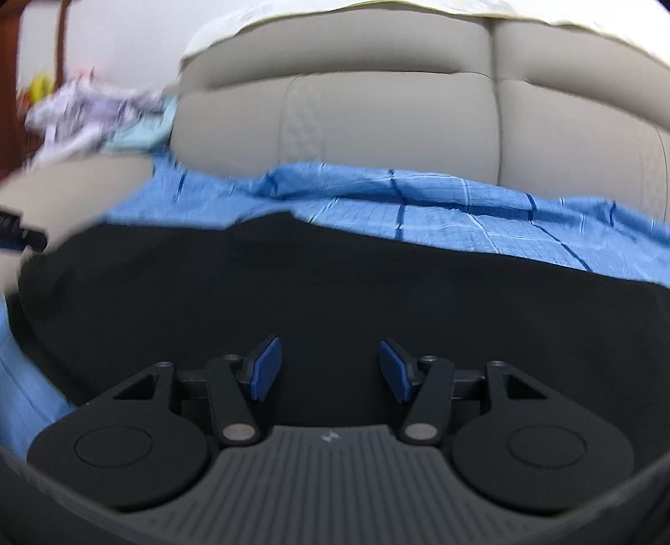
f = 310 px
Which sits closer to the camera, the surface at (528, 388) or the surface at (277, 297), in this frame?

surface at (528, 388)

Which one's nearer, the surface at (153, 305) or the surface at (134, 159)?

surface at (153, 305)

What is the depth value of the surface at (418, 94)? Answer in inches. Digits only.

18

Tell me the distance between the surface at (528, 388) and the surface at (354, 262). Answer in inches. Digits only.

7

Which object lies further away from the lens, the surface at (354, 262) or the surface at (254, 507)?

surface at (354, 262)

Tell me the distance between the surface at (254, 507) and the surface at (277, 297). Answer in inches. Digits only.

7

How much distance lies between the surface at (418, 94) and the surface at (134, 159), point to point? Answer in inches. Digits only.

23

